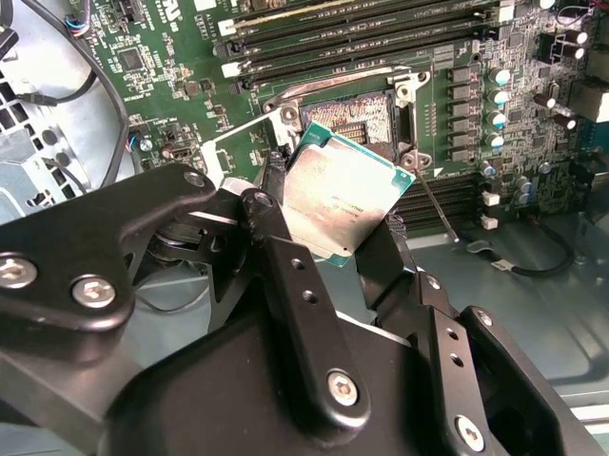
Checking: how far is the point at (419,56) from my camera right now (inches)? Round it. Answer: About 9 in.
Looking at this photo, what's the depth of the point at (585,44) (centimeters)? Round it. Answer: The point at (585,44) sits about 21 cm away.
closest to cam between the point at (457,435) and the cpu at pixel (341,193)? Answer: Going with the point at (457,435).
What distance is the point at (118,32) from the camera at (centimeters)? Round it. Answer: The point at (118,32) sits about 21 cm away.
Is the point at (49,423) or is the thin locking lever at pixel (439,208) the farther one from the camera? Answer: That would be the thin locking lever at pixel (439,208).
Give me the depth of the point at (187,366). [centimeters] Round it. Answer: I'd estimate 6 cm.
